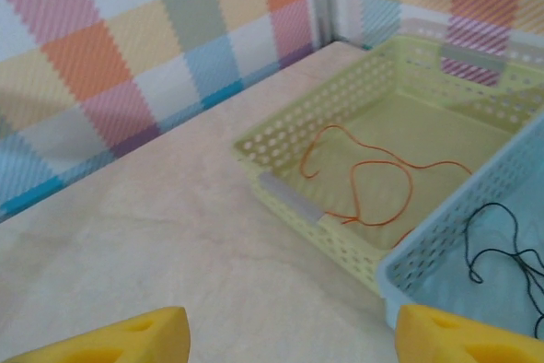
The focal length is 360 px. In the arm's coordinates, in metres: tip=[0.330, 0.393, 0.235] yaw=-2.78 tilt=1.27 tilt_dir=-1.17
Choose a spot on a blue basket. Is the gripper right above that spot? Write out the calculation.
Blue basket: pixel (538, 169)
Going straight down, the gripper lands: below the image
Gap right in the image ≈ 0.237 m
Gap up in the image ≈ 0.242 m
Image right, in the arm's axes = (cos(yaw), sin(yaw)) = (cos(-2.78), sin(-2.78)) = (-0.935, -0.354)
Image up, in the arm's axes = (-sin(yaw), cos(yaw)) = (0.354, -0.935)
Move = gap right · image right + gap up · image up = 0.237 · (-0.935, -0.354) + 0.242 · (0.354, -0.935) = (-0.136, -0.310) m
Target = tip + move = (0.330, 0.393) + (-0.136, -0.310) = (0.194, 0.083) m
Distance to move = √((-0.136)² + (-0.310)²) = 0.339 m
Lined up (within 0.02 m)? 0.339 ≥ 0.02, so no
